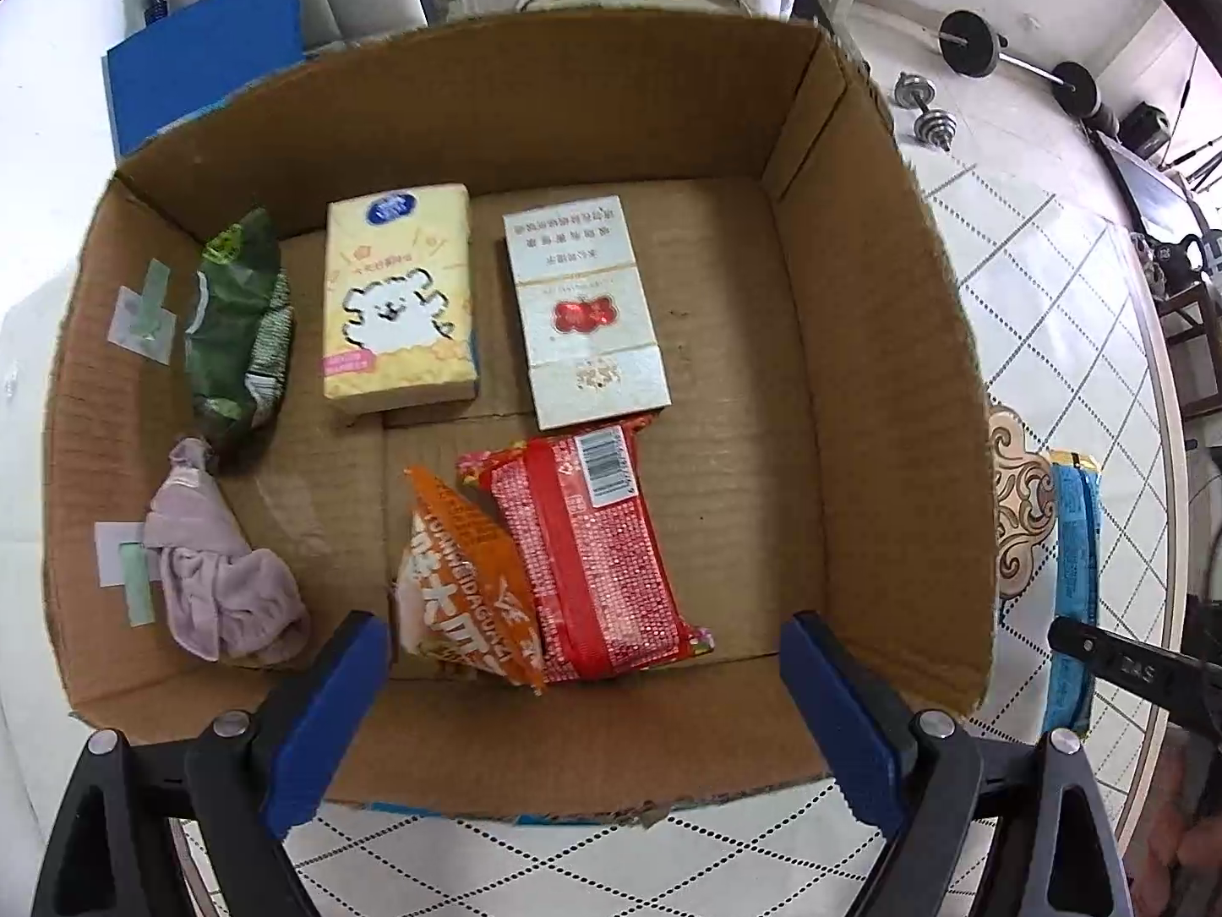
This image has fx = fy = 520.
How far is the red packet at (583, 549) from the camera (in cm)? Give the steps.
True size ≈ 9.5 cm
Endpoints: (552, 436), (618, 674)
Size in pixels = sqrt((618 - 552)^2 + (674 - 436)^2) = 247 px
Depth = focal length * true size / size in pixels = 520 * 9.5 / 247 = 20.0 cm
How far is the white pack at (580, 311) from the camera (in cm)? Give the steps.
True size ≈ 5.4 cm
Endpoints: (521, 323), (645, 299)
Size in pixels = sqrt((645 - 521)^2 + (323 - 299)^2) = 126 px
Depth = focal length * true size / size in pixels = 520 * 5.4 / 126 = 22.3 cm
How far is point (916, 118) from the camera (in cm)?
102.9
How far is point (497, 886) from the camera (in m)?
0.203
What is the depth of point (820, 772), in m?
0.103
